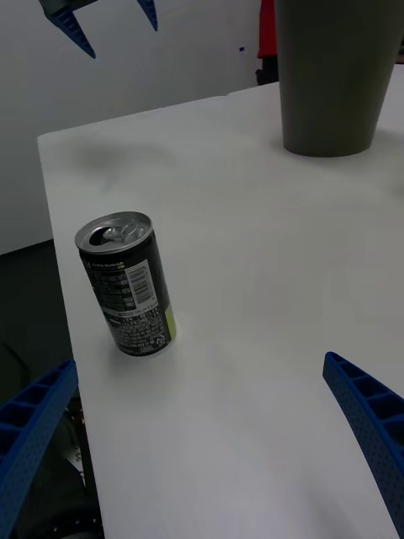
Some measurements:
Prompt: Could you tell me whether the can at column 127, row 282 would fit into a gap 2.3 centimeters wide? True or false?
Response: False

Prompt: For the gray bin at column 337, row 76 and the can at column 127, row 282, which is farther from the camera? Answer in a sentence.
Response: The gray bin is further away.

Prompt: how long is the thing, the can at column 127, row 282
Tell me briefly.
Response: Roughly 10.9 centimeters.

